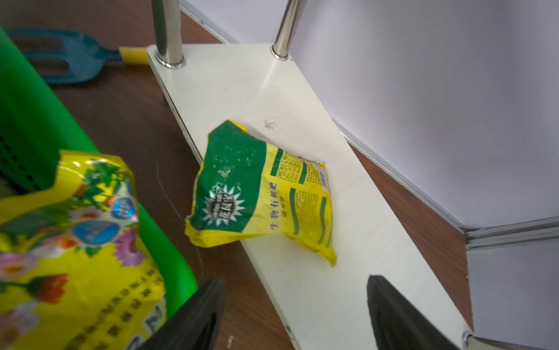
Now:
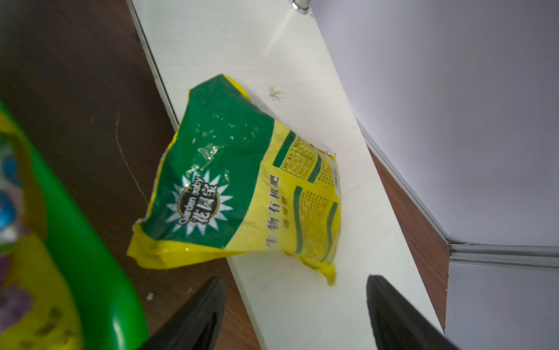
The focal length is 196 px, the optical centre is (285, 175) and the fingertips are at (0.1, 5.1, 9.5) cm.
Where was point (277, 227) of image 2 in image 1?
[277, 216]
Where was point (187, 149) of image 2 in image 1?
[211, 172]
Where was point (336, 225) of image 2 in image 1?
[328, 215]
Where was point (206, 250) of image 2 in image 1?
[230, 234]
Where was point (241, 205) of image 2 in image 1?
[250, 205]
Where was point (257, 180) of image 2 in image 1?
[260, 186]
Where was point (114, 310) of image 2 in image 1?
[179, 273]
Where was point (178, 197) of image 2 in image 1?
[208, 204]
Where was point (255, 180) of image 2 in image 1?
[259, 187]
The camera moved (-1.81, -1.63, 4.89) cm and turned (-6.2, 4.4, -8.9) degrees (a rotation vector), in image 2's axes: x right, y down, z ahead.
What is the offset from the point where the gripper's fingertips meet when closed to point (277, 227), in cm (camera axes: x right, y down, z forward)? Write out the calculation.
Same point in image 1: (277, 216)
Lens distortion: small
With the camera's turn undone = (277, 216) rotated by (6.2, -4.4, 8.9) degrees = (258, 192)
Shift in y = 192 - 227 = -35 px
Pixels from centre = 192 - 175 = 17 px
Depth = (focal length × move down - pixels from centre × move ahead) / shift = (196 × (-1.63) - 17 × 4.89) / (-35) = (-319.48 - 83.13) / (-35) = -402.61 / (-35) = 11.5 cm
Right of the camera ≈ -0.5 cm
Down from the camera ≈ 2.9 cm
From the fingertips = (right, down, depth) - fingertips = (-0.5, 2.9, 11.5) - (0.1, 5.1, 9.5) = (-0.6, -2.2, 2.0) cm
Between the fingers? no
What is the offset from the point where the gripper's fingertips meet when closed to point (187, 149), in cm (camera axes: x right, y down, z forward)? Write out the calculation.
Same point in image 1: (211, 172)
Lens distortion: small, but non-square pixels can throw off triangulation
Estimated depth ≈ 11.2 cm
Right of the camera = (x - centre x) × depth / focal length = (187 - 285) × 11.2 / 196 = -5.6 cm
Down from the camera = (y - centre y) × depth / focal length = (149 - 175) × 11.2 / 196 = -1.5 cm
From the fingertips = (right, down, depth) - fingertips = (-5.6, -1.5, 11.2) - (0.1, 5.1, 9.5) = (-5.7, -6.6, 1.7) cm
Between the fingers? no
